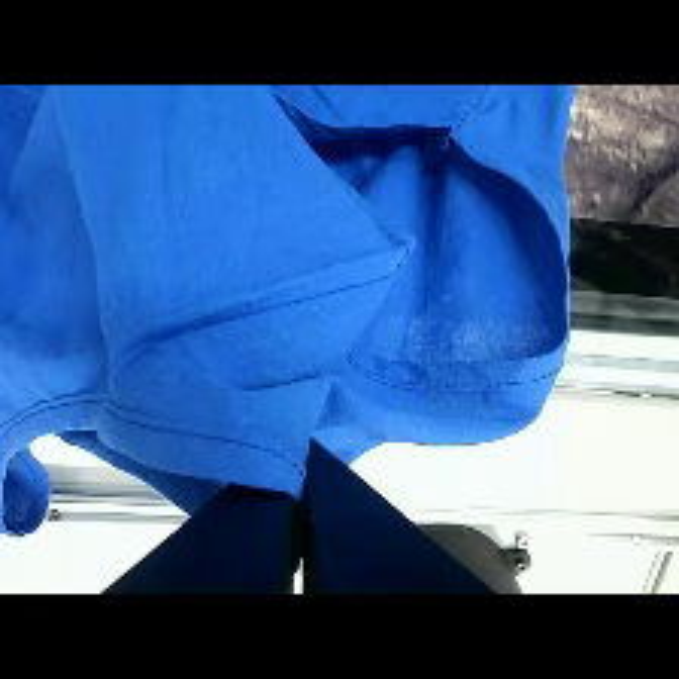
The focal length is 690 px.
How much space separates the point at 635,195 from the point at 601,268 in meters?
0.041

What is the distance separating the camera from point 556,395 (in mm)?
414

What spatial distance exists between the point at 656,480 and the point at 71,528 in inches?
14.61

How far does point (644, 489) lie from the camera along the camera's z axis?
44.7cm

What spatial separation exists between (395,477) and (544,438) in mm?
94

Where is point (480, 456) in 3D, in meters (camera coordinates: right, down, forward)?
(0.114, 0.049, 0.427)

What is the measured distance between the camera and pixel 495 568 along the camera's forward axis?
426 mm

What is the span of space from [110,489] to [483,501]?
0.233 metres

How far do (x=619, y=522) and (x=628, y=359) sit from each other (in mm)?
118

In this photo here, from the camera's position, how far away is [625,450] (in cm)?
43.4

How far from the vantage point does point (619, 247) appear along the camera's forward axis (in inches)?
14.98

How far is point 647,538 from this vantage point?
46.4 cm

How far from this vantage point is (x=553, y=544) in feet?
1.507

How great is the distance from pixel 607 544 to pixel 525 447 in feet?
0.334

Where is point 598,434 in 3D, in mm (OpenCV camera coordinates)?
(187, 36, 428)

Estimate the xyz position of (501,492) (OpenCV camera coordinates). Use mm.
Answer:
(131, 73, 439)

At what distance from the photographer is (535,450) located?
1.407ft

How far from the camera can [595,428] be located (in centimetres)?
42.6
